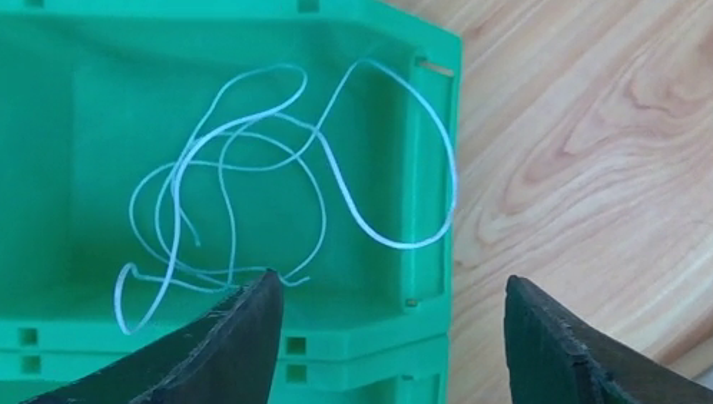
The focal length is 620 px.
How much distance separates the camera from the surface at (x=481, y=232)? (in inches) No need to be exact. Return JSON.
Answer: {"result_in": 11}
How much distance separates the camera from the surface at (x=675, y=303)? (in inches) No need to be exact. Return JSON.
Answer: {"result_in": 11}
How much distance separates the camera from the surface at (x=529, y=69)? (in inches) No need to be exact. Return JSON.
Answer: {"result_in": 11}
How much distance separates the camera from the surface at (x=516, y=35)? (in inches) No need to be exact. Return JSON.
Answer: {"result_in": 11}
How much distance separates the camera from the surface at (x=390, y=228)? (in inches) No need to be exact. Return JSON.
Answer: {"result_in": 10}
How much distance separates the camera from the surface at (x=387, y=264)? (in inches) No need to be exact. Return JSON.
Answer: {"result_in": 10}
